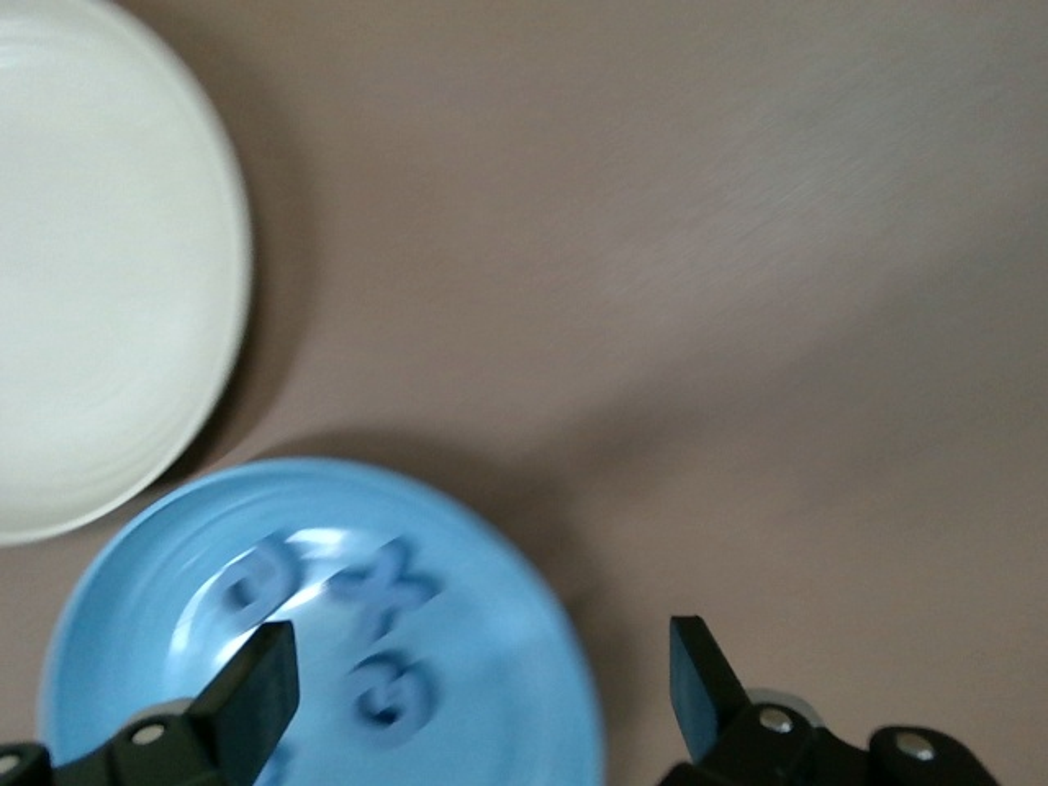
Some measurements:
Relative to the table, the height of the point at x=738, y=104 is 0 centimetres.
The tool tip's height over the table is 7 centimetres.
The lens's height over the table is 23 centimetres.
